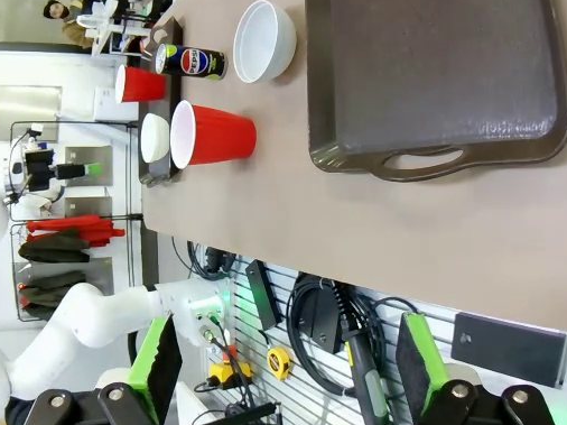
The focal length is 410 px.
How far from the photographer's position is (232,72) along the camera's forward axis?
2.167 ft

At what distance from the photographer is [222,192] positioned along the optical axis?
705mm

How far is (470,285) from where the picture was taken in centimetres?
31.9

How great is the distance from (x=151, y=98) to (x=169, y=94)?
0.350ft

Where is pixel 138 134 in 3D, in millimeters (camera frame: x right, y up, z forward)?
(-1399, 757, 3708)

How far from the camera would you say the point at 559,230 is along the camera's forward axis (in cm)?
25.1

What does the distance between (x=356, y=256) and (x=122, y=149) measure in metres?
3.868

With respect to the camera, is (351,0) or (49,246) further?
(49,246)

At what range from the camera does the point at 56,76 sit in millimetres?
3294

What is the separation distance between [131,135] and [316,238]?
3806 millimetres

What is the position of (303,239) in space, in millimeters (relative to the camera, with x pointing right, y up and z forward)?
(25, -34, 514)

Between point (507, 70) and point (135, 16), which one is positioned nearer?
point (507, 70)

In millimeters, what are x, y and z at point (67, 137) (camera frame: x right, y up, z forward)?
(-2083, 725, 3510)

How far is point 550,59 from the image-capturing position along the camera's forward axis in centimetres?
24.2

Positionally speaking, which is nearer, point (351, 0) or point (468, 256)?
point (468, 256)

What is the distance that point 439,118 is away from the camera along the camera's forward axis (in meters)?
0.333

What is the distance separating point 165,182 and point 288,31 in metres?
0.601

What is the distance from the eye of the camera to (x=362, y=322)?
60.5 centimetres

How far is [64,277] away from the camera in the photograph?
3601mm

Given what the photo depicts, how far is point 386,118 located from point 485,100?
111mm

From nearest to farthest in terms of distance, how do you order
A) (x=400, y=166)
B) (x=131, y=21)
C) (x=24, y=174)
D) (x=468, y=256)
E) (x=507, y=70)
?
1. (x=507, y=70)
2. (x=468, y=256)
3. (x=400, y=166)
4. (x=24, y=174)
5. (x=131, y=21)

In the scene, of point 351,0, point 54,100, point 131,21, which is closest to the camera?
point 351,0

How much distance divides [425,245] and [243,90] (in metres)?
0.403
